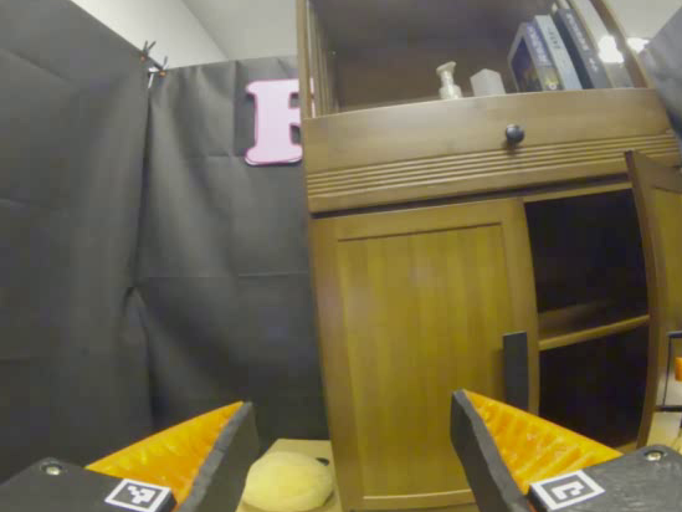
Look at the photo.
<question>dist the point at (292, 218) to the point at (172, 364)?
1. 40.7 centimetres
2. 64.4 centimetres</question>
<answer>2. 64.4 centimetres</answer>
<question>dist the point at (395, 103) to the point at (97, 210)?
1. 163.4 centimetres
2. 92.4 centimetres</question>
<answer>2. 92.4 centimetres</answer>
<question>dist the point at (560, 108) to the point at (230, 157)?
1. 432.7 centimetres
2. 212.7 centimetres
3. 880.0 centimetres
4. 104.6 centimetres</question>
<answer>4. 104.6 centimetres</answer>
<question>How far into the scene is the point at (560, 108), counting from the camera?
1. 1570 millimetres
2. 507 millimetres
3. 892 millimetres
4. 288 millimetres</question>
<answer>2. 507 millimetres</answer>
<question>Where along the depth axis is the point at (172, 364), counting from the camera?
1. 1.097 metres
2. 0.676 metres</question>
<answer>1. 1.097 metres</answer>
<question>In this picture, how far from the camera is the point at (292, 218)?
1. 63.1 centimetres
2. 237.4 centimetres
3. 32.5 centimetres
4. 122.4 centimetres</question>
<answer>4. 122.4 centimetres</answer>
